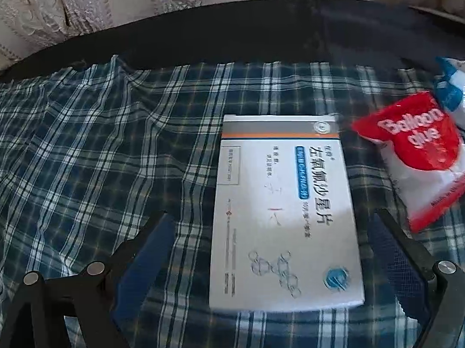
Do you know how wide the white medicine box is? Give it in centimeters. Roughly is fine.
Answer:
6 centimetres
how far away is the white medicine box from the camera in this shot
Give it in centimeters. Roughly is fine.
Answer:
11 centimetres
